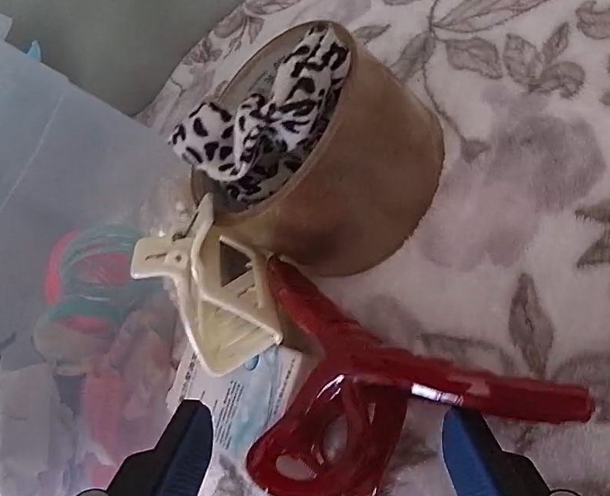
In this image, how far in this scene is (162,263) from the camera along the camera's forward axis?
154 millimetres

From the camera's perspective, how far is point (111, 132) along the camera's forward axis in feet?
0.825

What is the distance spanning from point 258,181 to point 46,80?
16.2 centimetres

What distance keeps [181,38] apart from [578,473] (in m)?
0.387

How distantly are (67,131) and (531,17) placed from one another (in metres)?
0.228

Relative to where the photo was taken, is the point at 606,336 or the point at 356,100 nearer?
the point at 606,336

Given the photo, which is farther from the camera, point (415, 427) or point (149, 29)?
point (149, 29)

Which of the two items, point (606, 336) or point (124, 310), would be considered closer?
point (606, 336)

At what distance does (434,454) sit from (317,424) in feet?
0.123

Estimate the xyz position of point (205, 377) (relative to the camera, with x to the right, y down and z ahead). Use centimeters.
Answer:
(-3.9, 5.0, 17.9)

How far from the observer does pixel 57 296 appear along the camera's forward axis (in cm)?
20.7

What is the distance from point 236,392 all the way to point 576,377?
0.370 ft

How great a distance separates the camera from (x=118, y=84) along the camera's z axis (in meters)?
0.388

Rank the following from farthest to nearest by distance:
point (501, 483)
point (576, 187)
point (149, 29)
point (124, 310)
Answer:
point (149, 29), point (124, 310), point (576, 187), point (501, 483)

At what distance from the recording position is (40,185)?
0.210 meters

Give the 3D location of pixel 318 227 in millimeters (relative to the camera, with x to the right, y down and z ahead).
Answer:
(4, -7, 155)

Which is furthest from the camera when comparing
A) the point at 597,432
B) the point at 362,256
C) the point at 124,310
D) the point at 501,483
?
the point at 124,310

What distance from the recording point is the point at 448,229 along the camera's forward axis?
15.5 cm

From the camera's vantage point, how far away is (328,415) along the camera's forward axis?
0.457 feet

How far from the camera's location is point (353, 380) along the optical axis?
0.399 ft

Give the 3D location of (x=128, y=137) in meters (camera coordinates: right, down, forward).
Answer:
(-0.103, -0.066, 0.261)

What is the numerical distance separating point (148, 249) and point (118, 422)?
11.1 cm

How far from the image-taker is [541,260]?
127mm
